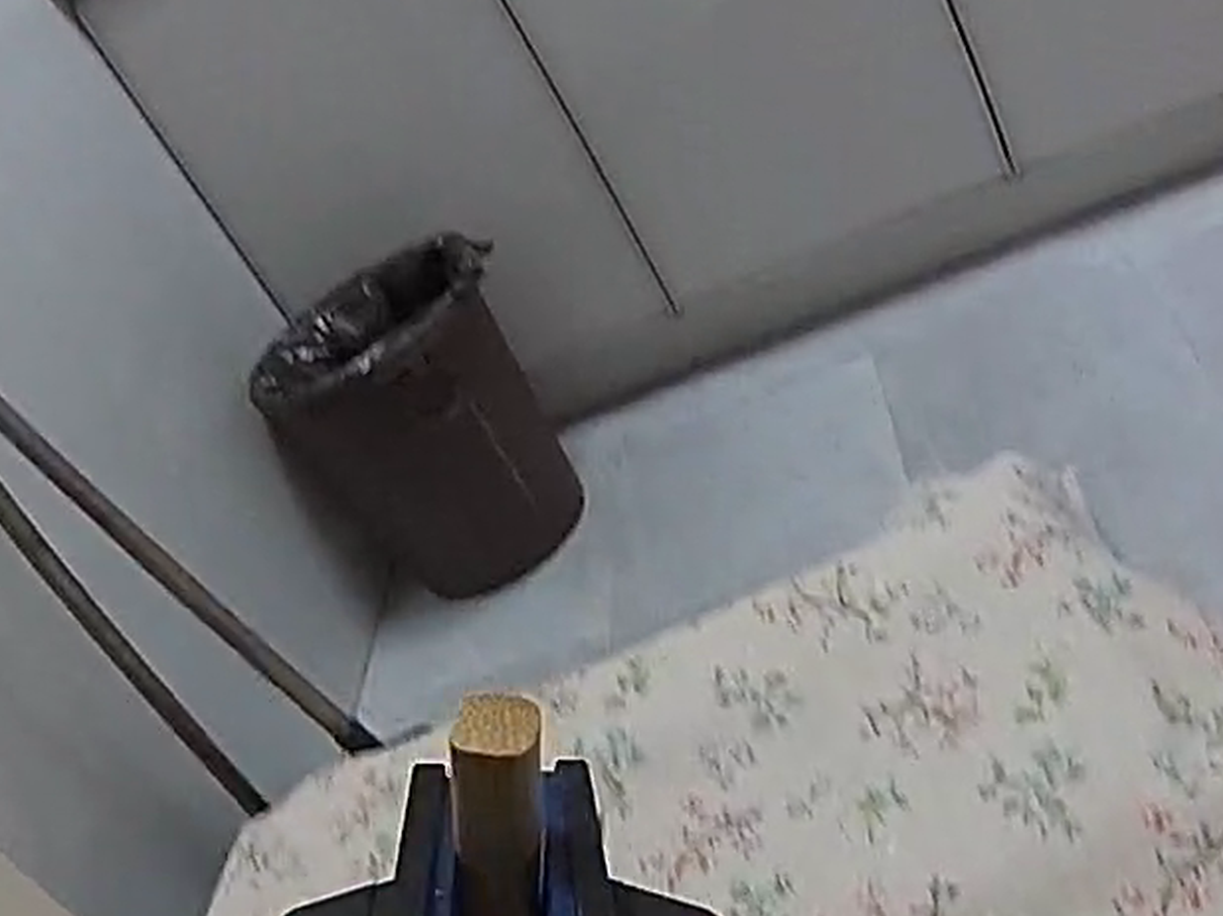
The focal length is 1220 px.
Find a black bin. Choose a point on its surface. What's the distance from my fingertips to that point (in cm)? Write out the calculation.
Where the fingertips would meet: at (510, 843), depth ≈ 12.9 cm
Black bin: at (396, 390), depth ≈ 114.0 cm
Ahead = object depth - fingertip depth = 114.0 - 12.9 = 101.1 cm
Right of the fingertips ≈ -9.8 cm
Down from the fingertips ≈ -14.5 cm
Straight-line distance = √(ahead² + right² + down²) = √(101.1² + (-9.8)² + (-14.5)²) = 102.6 cm
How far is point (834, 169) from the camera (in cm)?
122.6
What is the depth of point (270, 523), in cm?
123.4
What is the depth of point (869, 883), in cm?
47.6
